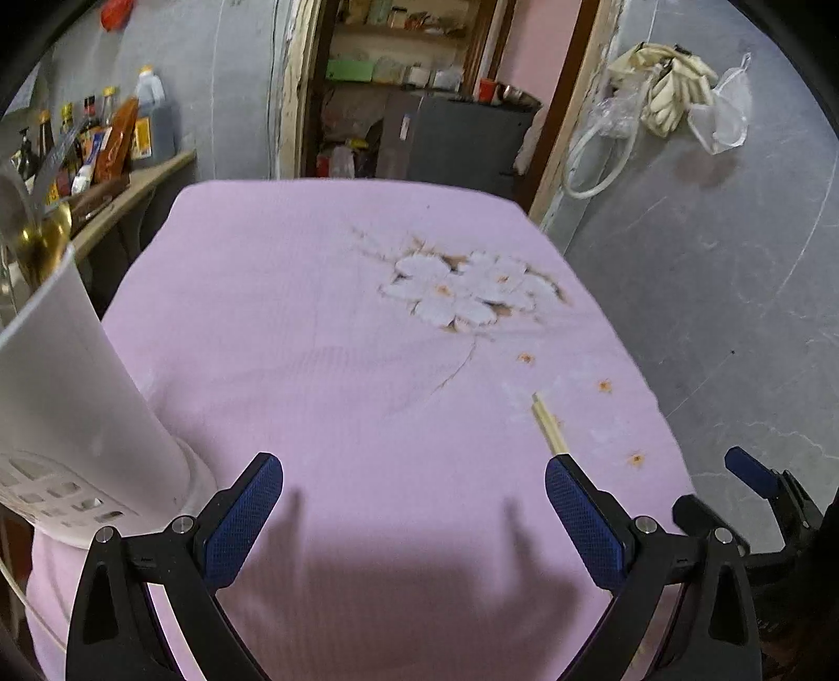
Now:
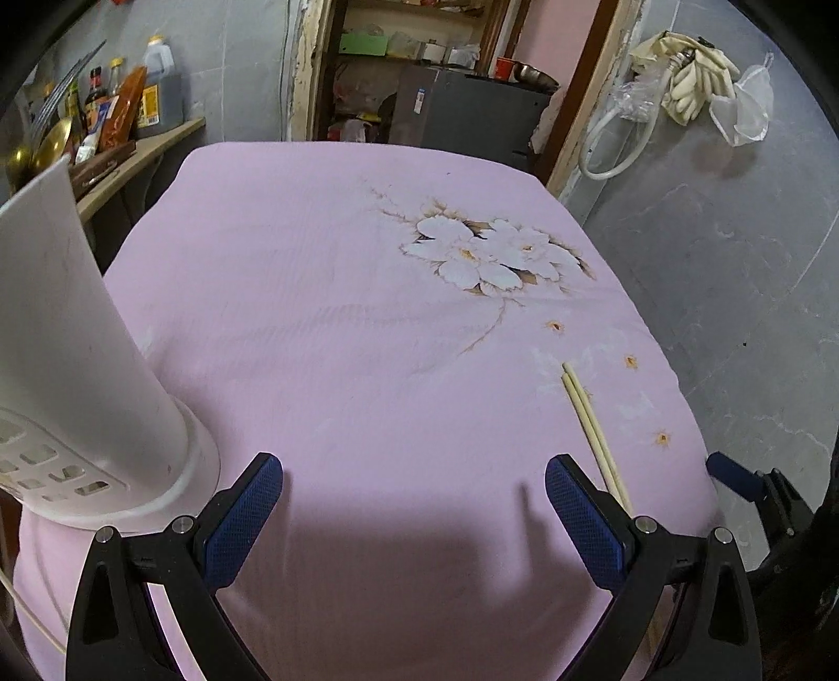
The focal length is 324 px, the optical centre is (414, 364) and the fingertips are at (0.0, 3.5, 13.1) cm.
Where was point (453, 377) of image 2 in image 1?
[426, 413]
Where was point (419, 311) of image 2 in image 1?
[396, 350]
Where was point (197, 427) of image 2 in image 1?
[197, 462]
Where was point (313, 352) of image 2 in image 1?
[299, 392]
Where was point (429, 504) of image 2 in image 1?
[413, 525]
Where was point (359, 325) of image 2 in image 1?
[341, 366]
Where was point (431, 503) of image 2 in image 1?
[414, 524]
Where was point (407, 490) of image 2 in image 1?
[390, 514]
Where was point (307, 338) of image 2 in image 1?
[294, 379]
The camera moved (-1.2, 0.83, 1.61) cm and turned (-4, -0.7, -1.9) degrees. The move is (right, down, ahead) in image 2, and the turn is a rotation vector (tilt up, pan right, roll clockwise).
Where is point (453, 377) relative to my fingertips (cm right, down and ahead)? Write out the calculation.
Match in image 1: (426, 413)
Lens distortion: small
With the camera's turn undone = (426, 413) rotated by (4, 0.7, 1.9) degrees = (429, 391)
Parallax in x = 429 − 453 = -24 px
Pixels from centre = 429 − 414 = 15 px
Depth = (focal length × move right − pixels from centre × move ahead) ÷ parallax = (324 × (-1.2) − 15 × 1.61) ÷ (-24) = (-388.8 − 24.15) ÷ (-24) = -412.95 ÷ (-24) = 17.2 cm
Right of the camera = (x − centre x) × depth ÷ focal length = (453 − 414) × 17.2 ÷ 324 = 2.1 cm
Down from the camera = (y − centre y) × depth ÷ focal length = (377 − 364) × 17.2 ÷ 324 = 0.7 cm
From the fingertips = (right, down, depth) − fingertips = (2.1, 0.7, 17.2) − (0.0, 3.5, 13.1) = (2.1, -2.8, 4.1) cm
Would closing now pinch that exact spot? no
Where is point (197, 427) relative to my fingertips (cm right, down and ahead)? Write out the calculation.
Match in image 1: (197, 462)
Lens distortion: too large to triangulate
Depth by eye ≈ 11.2 cm
Right of the camera ≈ -9.1 cm
Down from the camera ≈ 2.6 cm
From the fingertips = (right, down, depth) − fingertips = (-9.1, 2.6, 11.2) − (0.0, 3.5, 13.1) = (-9.1, -0.9, -1.9) cm
Would closing now pinch that exact spot? no
